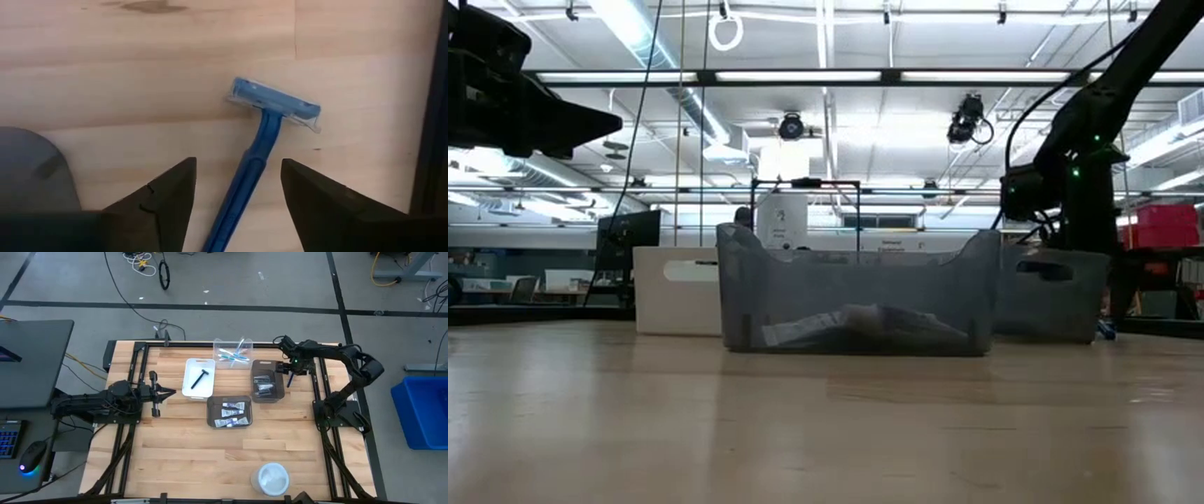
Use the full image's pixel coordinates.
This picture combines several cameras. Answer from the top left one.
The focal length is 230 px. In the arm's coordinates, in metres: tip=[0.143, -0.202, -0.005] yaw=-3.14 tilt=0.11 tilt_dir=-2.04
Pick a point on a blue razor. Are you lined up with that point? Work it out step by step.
Blue razor: pixel (262, 151)
Going straight down, the gripper lands at: (243, 165)
Gap right in the picture ≈ 0.008 m
Gap up in the picture ≈ 0.009 m
Picture right, in the arm's axes = (cos(yaw), sin(yaw)) = (cos(-3.14), sin(-3.14)) = (-1.000, -0.002)
Picture up, in the arm's axes = (-sin(yaw), cos(yaw)) = (0.002, -1.000)
Move = gap right × picture right + gap up × picture up = 0.008 × (-1.000, -0.002) + 0.009 × (0.002, -1.000) = (-0.008, -0.009) m
New position = tip + move = (0.143, -0.202) + (-0.008, -0.009) = (0.135, -0.211) m
Length of the move = √((-0.008)² + (-0.009)²) = 0.012 m
Lined up (within 0.02 m)? 0.012 < 0.02, so yes
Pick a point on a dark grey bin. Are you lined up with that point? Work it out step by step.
Dark grey bin: pixel (29, 168)
Going straight down, the gripper lands at: (243, 165)
Gap right in the picture ≈ -0.090 m
Gap up in the picture ≈ 0.006 m
Picture right, in the arm's axes = (cos(yaw), sin(yaw)) = (cos(-3.14), sin(-3.14)) = (-1.000, -0.002)
Picture up, in the arm's axes = (-sin(yaw), cos(yaw)) = (0.002, -1.000)
Move = gap right × picture right + gap up × picture up = -0.090 × (-1.000, -0.002) + 0.006 × (0.002, -1.000) = (0.090, -0.006) m
New position = tip + move = (0.143, -0.202) + (0.090, -0.006) = (0.233, -0.208) m
Length of the move = √(0.090² + (-0.006)²) = 0.090 m
Lined up (within 0.02 m)? 0.090 ≥ 0.02, so no
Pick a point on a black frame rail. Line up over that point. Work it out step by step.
Black frame rail: pixel (431, 105)
Going straight down, the gripper lands at: (243, 165)
Gap right in the picture ≈ 0.095 m
Gap up in the picture ≈ 0.028 m
Picture right, in the arm's axes = (cos(yaw), sin(yaw)) = (cos(-3.14), sin(-3.14)) = (-1.000, -0.002)
Picture up, in the arm's axes = (-sin(yaw), cos(yaw)) = (0.002, -1.000)
Move = gap right × picture right + gap up × picture up = 0.095 × (-1.000, -0.002) + 0.028 × (0.002, -1.000) = (-0.095, -0.028) m
New position = tip + move = (0.143, -0.202) + (-0.095, -0.028) = (0.048, -0.230) m
Length of the move = √((-0.095)² + (-0.028)²) = 0.099 m
Lined up to begin with (within 0.02 m)? 0.099 ≥ 0.02, so no
